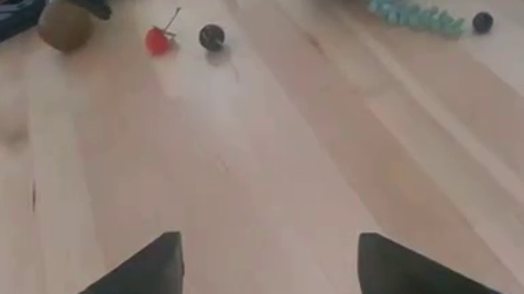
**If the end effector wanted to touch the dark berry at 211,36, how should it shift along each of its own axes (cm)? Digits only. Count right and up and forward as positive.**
[-2.6, +4.2, +34.3]

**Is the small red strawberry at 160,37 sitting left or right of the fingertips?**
left

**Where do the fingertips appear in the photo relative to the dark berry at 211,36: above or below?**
below

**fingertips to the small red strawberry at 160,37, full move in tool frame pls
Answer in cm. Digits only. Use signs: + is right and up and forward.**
[-7.8, +4.0, +37.4]

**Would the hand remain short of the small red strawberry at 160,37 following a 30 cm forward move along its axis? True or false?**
true

